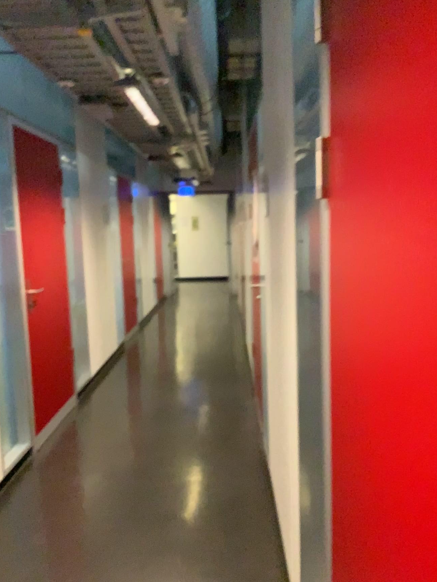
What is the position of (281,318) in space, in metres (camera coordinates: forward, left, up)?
(2.21, -0.26, -0.11)

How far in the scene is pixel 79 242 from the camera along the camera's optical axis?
4.65 m

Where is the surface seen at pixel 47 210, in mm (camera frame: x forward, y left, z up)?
(3910, 1228, 580)

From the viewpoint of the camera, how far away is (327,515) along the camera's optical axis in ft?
4.43

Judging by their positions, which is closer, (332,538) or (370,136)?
(370,136)

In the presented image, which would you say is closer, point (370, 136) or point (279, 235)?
point (370, 136)

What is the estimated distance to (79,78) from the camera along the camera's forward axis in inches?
127

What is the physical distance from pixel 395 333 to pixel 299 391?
3.47ft

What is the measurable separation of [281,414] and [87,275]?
2.91m

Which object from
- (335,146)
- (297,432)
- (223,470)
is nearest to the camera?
(335,146)

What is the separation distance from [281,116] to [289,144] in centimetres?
11

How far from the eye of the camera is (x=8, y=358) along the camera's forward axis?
3.30 metres

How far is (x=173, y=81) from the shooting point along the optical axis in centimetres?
370

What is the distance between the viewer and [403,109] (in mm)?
663

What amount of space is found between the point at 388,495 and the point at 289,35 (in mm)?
1702

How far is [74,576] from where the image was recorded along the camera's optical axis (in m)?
2.28

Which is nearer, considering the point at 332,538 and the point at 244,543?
the point at 332,538

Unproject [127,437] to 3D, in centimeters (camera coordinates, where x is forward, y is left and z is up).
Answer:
(380, 63, -102)

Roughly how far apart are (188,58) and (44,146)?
49.9 inches

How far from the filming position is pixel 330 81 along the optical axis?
2.97 ft

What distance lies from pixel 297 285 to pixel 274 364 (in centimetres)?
88

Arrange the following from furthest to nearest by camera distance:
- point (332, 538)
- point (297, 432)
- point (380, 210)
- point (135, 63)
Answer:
1. point (135, 63)
2. point (297, 432)
3. point (332, 538)
4. point (380, 210)

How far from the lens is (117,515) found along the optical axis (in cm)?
277
